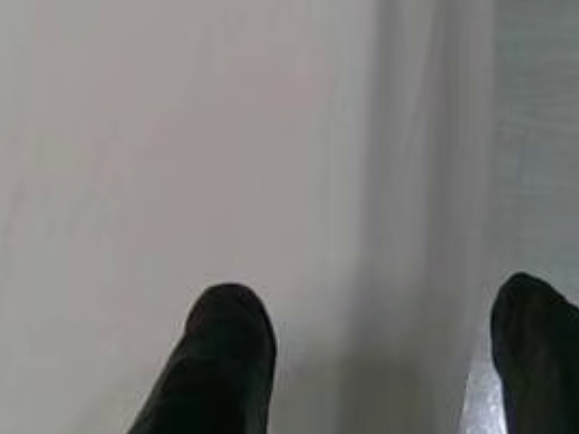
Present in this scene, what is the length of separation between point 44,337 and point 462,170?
137 mm

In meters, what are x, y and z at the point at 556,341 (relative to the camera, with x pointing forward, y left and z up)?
(0.086, -0.026, -0.012)

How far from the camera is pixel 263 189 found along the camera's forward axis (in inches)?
10.14

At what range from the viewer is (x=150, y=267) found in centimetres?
25.9

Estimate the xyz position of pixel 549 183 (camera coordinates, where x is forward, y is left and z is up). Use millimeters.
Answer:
(678, -202, 26)

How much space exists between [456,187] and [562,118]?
0.458m

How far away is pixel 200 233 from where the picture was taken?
258mm

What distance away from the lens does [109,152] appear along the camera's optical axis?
0.272 metres

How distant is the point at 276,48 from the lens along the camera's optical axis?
27.0 centimetres

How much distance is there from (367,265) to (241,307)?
0.482ft

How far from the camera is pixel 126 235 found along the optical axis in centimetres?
26.3

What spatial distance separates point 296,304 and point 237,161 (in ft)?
0.155

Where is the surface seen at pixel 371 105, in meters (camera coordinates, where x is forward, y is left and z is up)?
(0.260, -0.024, 0.033)

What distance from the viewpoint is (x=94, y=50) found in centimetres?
28.4

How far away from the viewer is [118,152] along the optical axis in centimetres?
27.2

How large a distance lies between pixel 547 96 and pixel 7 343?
1.787 feet

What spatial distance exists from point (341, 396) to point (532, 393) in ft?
0.510

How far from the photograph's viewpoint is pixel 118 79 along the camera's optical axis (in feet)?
0.915
